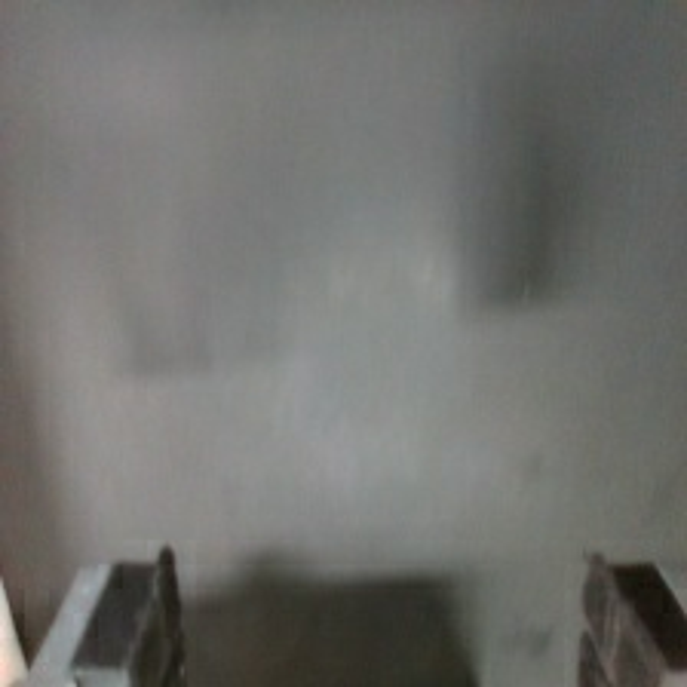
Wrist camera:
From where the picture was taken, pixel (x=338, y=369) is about 9.7 cm away.
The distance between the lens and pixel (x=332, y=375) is 9.8 cm.
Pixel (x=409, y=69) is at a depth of 8.0 cm.
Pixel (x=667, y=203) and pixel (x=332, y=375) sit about 6.6 cm from each other.
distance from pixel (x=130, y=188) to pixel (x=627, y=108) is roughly 8.6 cm
